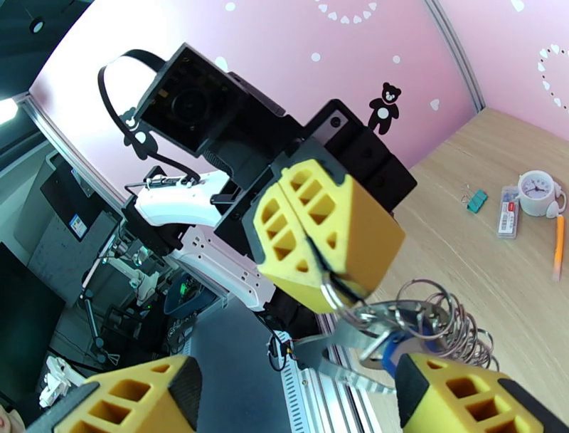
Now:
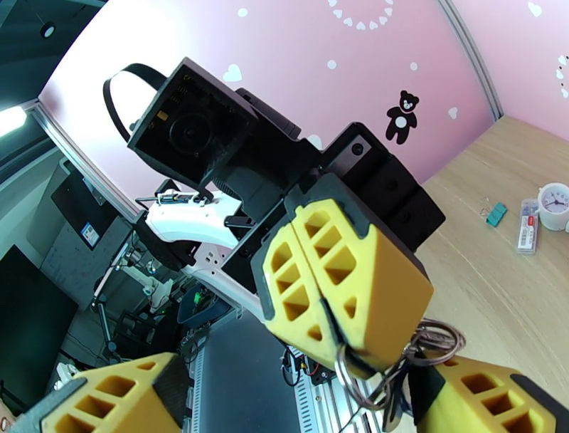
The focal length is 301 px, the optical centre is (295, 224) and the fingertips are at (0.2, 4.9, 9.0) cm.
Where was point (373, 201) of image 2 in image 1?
[351, 168]
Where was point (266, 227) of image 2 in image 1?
[254, 192]
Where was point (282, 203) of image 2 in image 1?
[268, 169]
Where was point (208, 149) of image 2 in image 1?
[203, 122]
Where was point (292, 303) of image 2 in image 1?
[280, 248]
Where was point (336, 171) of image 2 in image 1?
[317, 140]
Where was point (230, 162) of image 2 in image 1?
[222, 135]
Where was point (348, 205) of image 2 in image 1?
[327, 162]
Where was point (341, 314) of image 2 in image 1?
[324, 247]
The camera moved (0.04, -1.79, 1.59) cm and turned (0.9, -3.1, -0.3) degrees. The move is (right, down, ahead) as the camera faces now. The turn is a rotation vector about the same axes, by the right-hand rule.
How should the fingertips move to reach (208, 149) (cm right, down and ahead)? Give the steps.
Match in image 1: (203, 122)
Lens distortion: too large to triangulate
Estimated depth ~ 11.7 cm
Right of the camera ~ -3.6 cm
Down from the camera ~ -3.1 cm
From the fingertips = (right, down, depth) - fingertips = (-3.6, -3.1, 11.7) - (0.2, 4.9, 9.0) = (-3.8, -8.0, 2.7) cm
If I closed now, would that point be between the fingertips? no
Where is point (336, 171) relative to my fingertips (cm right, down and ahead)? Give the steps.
Match in image 1: (317, 140)
Lens distortion: small, but the shift is too small to rely on once the turn is undone
Estimated depth ~ 13.9 cm
Right of the camera = (x - centre x) * depth / focal length = (336 - 295) * 13.9 / 301 = 1.9 cm
Down from the camera = (y - centre y) * depth / focal length = (171 - 224) * 13.9 / 301 = -2.4 cm
From the fingertips = (right, down, depth) - fingertips = (1.9, -2.4, 13.9) - (0.2, 4.9, 9.0) = (1.7, -7.3, 4.9) cm
If I closed now, would that point be between the fingertips? no
